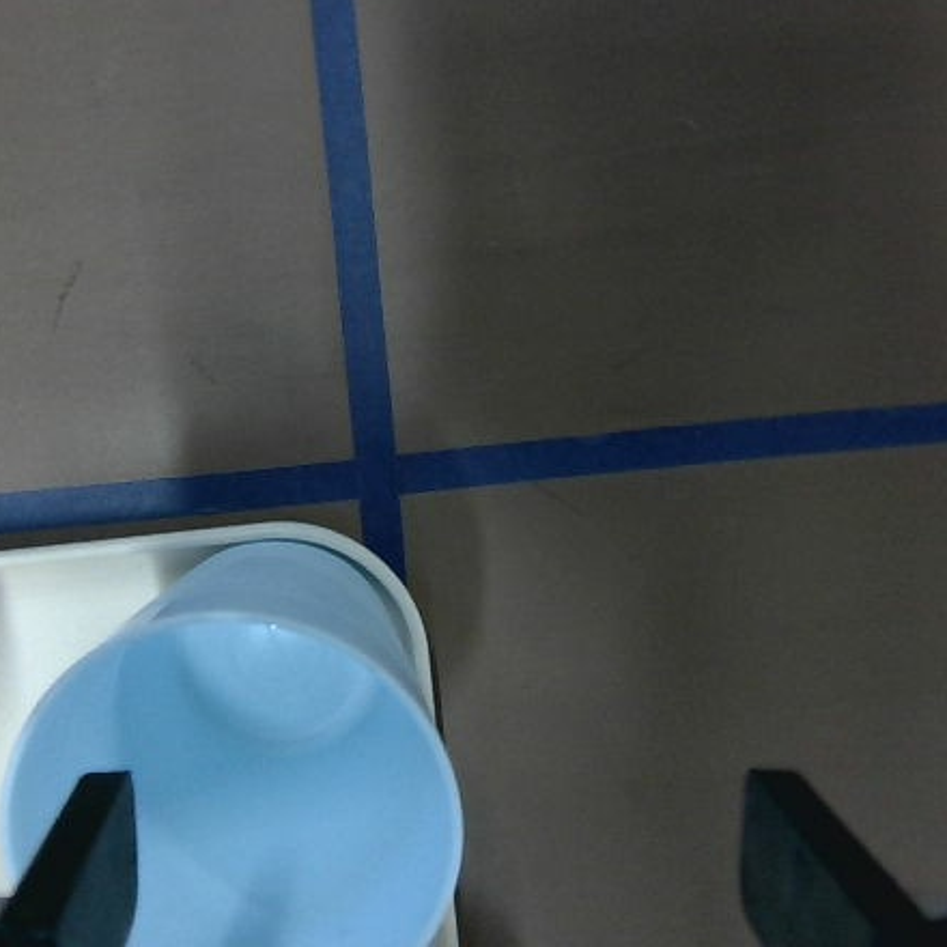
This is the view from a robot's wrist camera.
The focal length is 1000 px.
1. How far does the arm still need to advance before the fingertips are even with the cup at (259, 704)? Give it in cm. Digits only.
8.6
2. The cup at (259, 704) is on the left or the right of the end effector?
left
